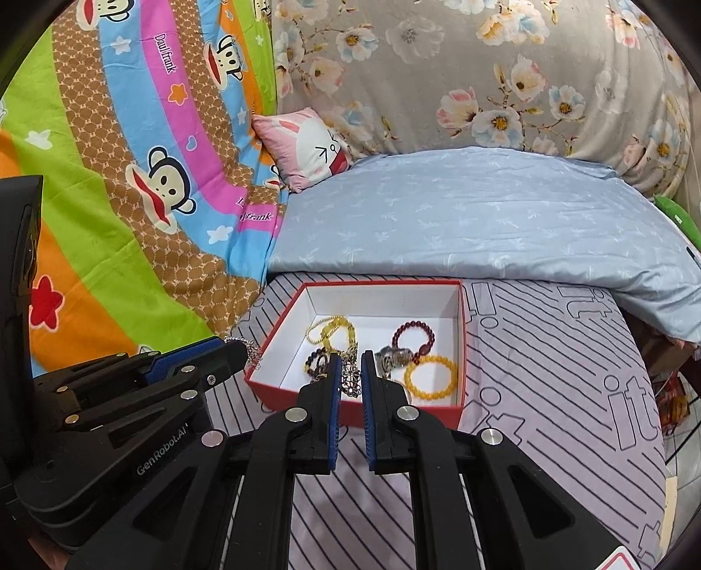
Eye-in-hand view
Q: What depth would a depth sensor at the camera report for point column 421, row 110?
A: 88.0cm.
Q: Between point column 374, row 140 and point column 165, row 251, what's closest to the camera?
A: Point column 165, row 251.
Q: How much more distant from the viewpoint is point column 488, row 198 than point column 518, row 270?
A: 21.3cm.
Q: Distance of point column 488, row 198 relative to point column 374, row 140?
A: 66.6cm.
